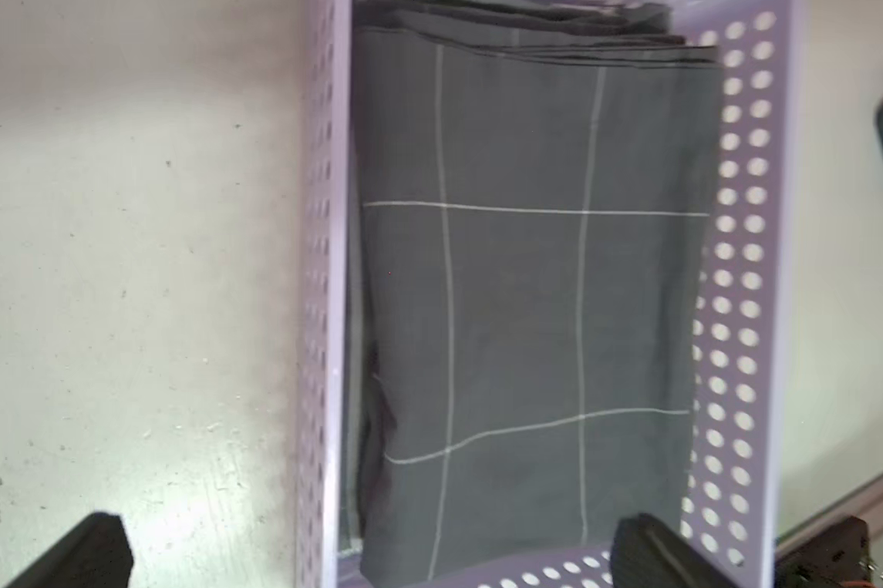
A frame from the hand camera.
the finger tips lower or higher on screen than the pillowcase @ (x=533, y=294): lower
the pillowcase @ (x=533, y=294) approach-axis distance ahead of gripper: 15.3 cm
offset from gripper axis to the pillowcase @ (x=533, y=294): 8.1 cm right; 4.2 cm down
